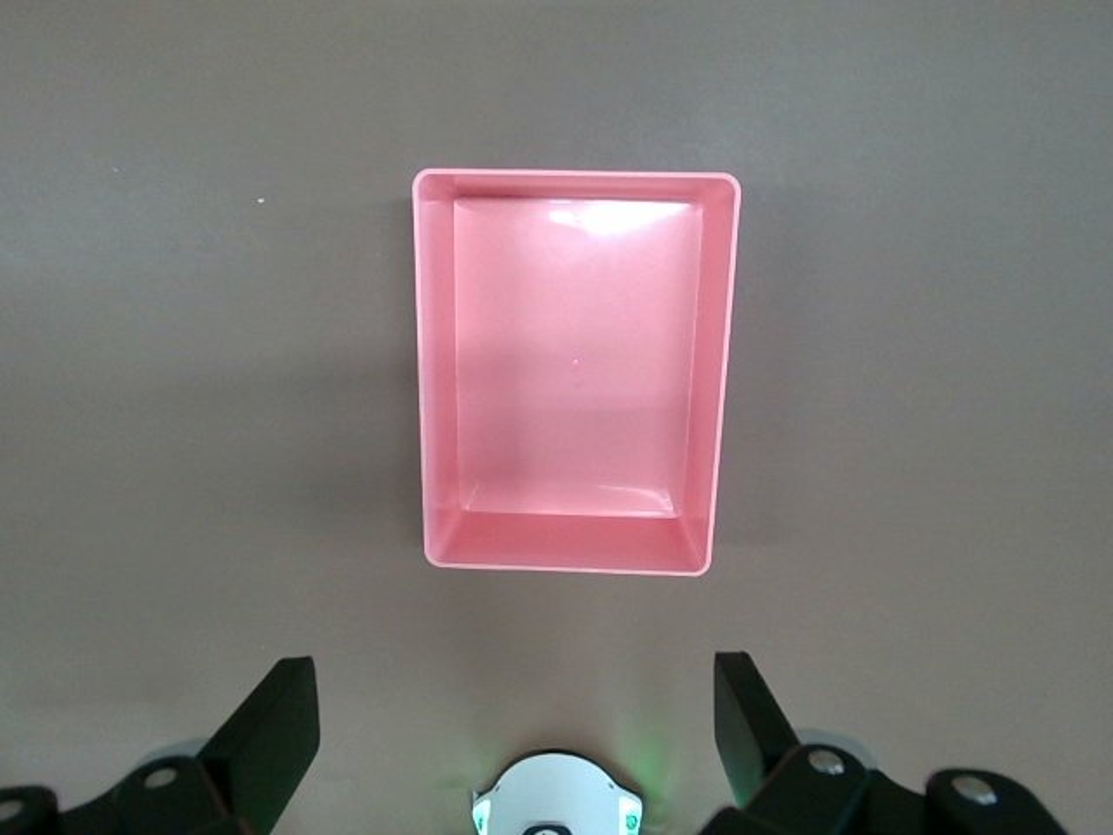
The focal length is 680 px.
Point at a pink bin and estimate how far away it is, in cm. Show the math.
Pixel: (574, 183)
Endpoints: (418, 369), (726, 375)
Apparent span = √((726 - 418)² + (375 - 369)²) = 308 px
Physical span ≈ 24.4 cm
Depth = focal length · physical span / apparent span = 680 · 24.4 / 308 = 53.9 cm
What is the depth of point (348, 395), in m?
0.64
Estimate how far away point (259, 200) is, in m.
0.59
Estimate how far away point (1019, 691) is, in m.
0.68
